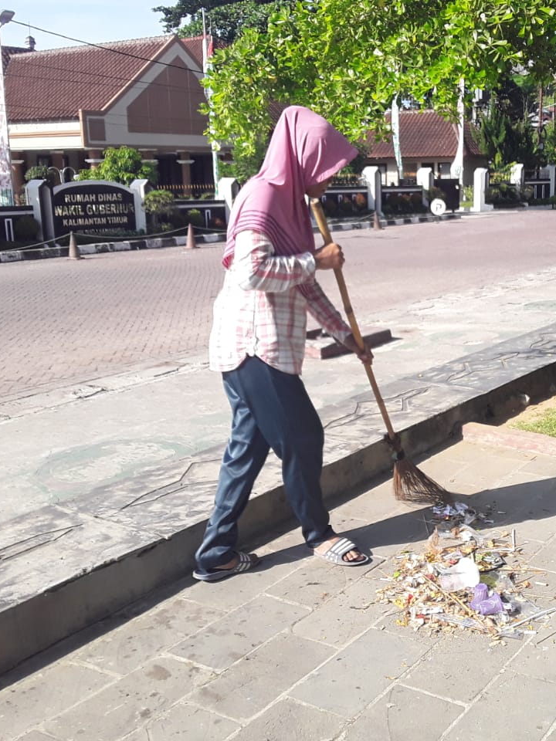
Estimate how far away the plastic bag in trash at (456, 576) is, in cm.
364.1
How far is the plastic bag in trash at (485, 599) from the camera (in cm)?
343.8
